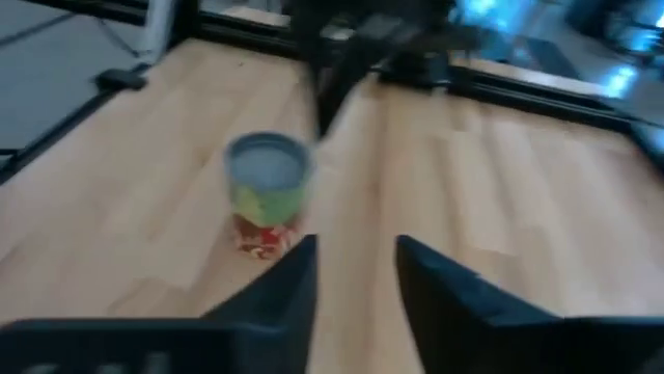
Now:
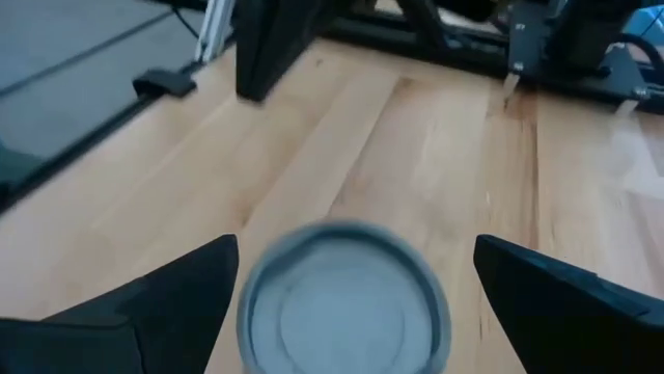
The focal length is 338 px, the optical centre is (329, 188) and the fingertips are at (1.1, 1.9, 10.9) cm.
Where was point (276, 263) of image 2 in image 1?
[237, 146]
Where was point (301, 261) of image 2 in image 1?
[249, 149]
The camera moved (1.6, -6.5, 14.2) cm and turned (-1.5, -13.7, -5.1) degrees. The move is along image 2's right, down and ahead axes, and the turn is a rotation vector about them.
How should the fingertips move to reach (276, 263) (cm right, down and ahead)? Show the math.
In image 1: (237, 146)
Lens distortion: small
Without the rotation = (237, 146) rotated by (1.5, 13.7, 5.1) degrees = (324, 134)
Parallax in y = 134 - 263 = -129 px
Pixels from centre = 134 - 188 = -54 px
Depth = (focal length * move down - pixels from centre * move ahead) / parallax = (338 * (-6.5) - (-54) * 14.2) / (-129) = (-2197 - (-766.8)) / (-129) = -1430.2 / (-129) = 11.1 cm
Right of the camera = (x - centre x) * depth / focal length = (276 - 329) * 11.1 / 338 = -1.7 cm
Down from the camera = (y - centre y) * depth / focal length = (263 - 188) * 11.1 / 338 = 2.5 cm
From the fingertips = (right, down, depth) - fingertips = (-1.7, 2.5, 11.1) - (1.1, 1.9, 10.9) = (-2.8, 0.6, 0.2) cm
Is that point where the fingertips would close? maybe
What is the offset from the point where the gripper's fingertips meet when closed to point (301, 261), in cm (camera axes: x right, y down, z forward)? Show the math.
In image 1: (249, 149)
Lens distortion: small
Without the rotation = (249, 149) rotated by (1.5, 13.7, 5.1) degrees = (335, 138)
Parallax in y = 138 - 261 = -123 px
Pixels from centre = 138 - 188 = -50 px
Depth = (focal length * move down - pixels from centre * move ahead) / parallax = (338 * (-6.5) - (-50) * 14.2) / (-123) = (-2197 - (-710)) / (-123) = -1487 / (-123) = 12.1 cm
Right of the camera = (x - centre x) * depth / focal length = (301 - 329) * 12.1 / 338 = -1.0 cm
Down from the camera = (y - centre y) * depth / focal length = (261 - 188) * 12.1 / 338 = 2.6 cm
From the fingertips = (right, down, depth) - fingertips = (-1.0, 2.6, 12.1) - (1.1, 1.9, 10.9) = (-2.1, 0.7, 1.2) cm
Is that point where the fingertips would close? maybe
